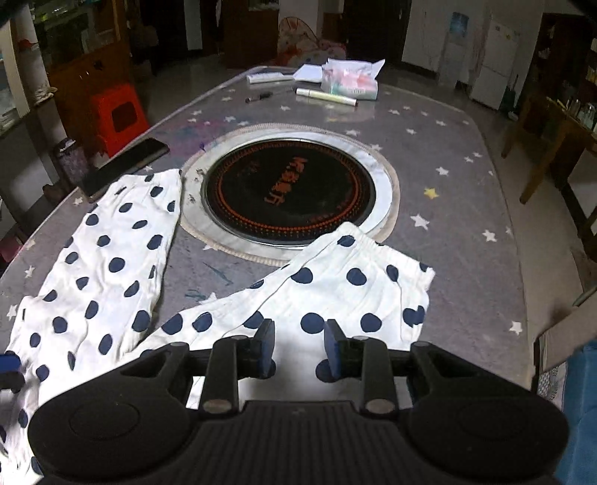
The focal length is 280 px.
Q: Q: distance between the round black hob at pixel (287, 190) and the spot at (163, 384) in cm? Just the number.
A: 31.7
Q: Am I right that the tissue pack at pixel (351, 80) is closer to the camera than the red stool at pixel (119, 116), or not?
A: Yes
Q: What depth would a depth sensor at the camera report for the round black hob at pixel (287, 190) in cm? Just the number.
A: 35.3
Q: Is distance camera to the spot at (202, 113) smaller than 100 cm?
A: Yes
